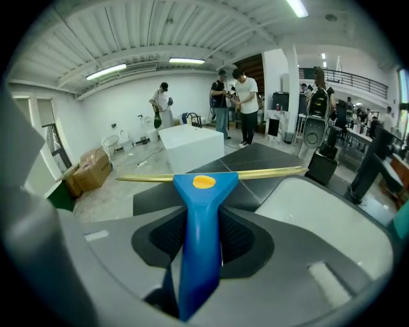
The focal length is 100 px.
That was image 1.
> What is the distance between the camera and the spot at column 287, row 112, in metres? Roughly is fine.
About 1.8 metres
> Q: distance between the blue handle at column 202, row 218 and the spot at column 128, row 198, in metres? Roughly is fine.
About 1.7 metres
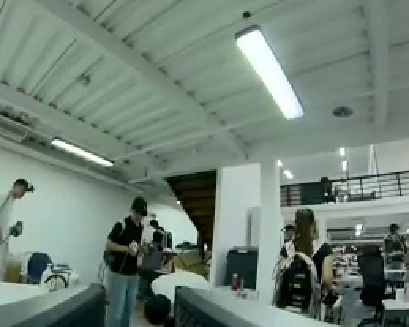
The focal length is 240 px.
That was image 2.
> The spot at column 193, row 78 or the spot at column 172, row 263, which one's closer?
The spot at column 193, row 78
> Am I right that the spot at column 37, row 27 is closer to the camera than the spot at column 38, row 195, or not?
Yes
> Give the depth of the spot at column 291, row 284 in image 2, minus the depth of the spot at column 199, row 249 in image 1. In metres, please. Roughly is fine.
1.8 metres
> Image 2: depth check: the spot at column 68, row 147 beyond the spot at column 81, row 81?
Yes
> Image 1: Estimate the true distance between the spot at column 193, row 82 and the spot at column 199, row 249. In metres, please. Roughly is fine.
About 5.1 metres
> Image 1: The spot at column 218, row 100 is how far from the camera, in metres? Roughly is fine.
About 2.0 metres
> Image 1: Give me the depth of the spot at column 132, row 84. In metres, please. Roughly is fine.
About 2.6 metres
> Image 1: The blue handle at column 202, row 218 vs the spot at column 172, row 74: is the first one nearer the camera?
Yes
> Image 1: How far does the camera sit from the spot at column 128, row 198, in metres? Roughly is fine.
About 1.2 metres
